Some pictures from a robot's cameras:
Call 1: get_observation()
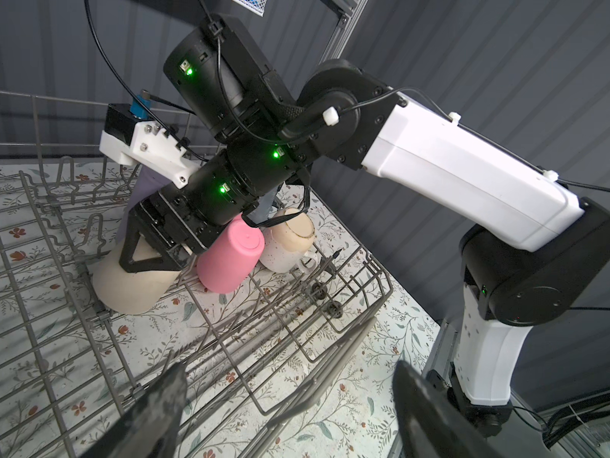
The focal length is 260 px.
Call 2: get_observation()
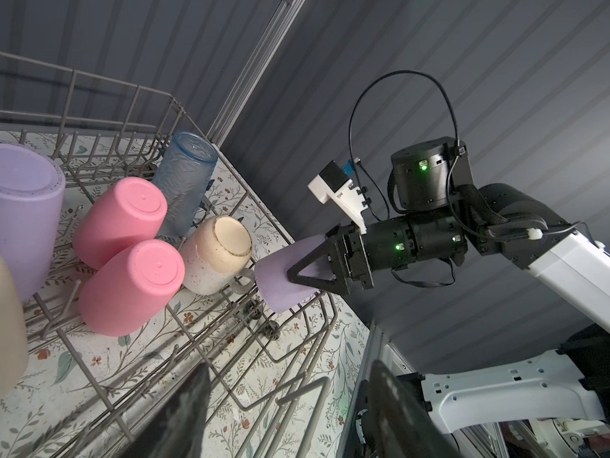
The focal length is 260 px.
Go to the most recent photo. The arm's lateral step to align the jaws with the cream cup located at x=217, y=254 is nine centimetres left.
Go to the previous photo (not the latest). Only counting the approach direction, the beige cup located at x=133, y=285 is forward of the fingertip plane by seventeen centimetres.
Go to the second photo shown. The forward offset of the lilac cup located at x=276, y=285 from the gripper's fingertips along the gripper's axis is twenty-one centimetres.
